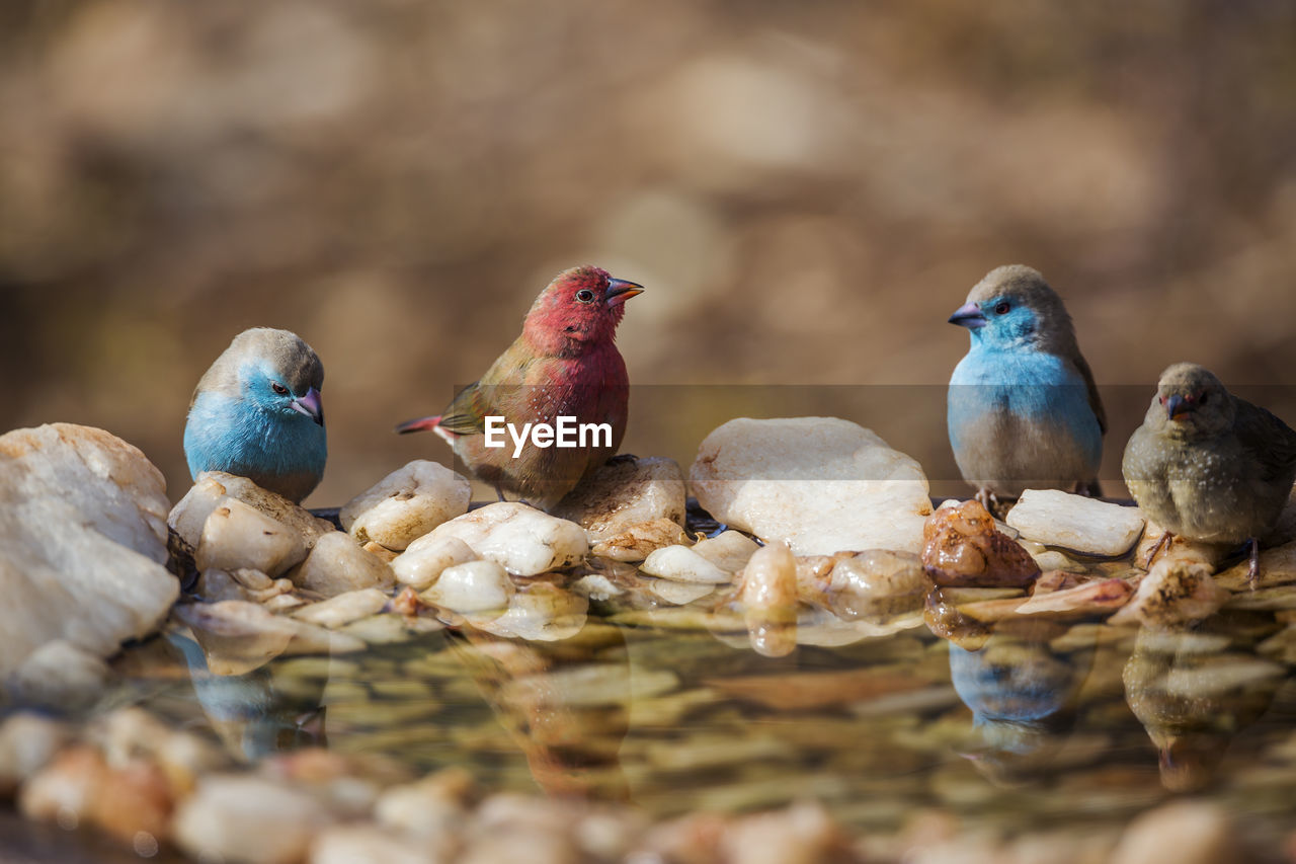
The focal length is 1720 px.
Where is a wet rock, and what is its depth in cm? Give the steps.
Position in the image: (813, 485)
Edge pixels: (694, 462), (929, 508)
Apparent span = √((929 - 694)² + (508 - 462)²) = 239 px
Physical span ≈ 8.2 cm
Depth = focal length × physical span / apparent span = 1720 × 8.2 / 239 = 59.0 cm
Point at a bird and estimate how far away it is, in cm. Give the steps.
Position in the image: (547, 389)
Edge pixels: (490, 483), (615, 281)
Apparent span = √((615 - 490)² + (483 - 281)²) = 238 px
Physical span ≈ 8.1 cm
Depth = focal length × physical span / apparent span = 1720 × 8.1 / 238 = 58.5 cm
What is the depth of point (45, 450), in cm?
50.0
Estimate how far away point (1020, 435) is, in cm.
59.6
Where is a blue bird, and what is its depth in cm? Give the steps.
Position in the image: (1023, 392)
Edge pixels: (1004, 267), (1036, 488)
Apparent span = √((1036 - 1004)² + (488 - 267)²) = 223 px
Physical span ≈ 7.8 cm
Depth = focal length × physical span / apparent span = 1720 × 7.8 / 223 = 60.2 cm
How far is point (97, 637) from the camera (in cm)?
45.4
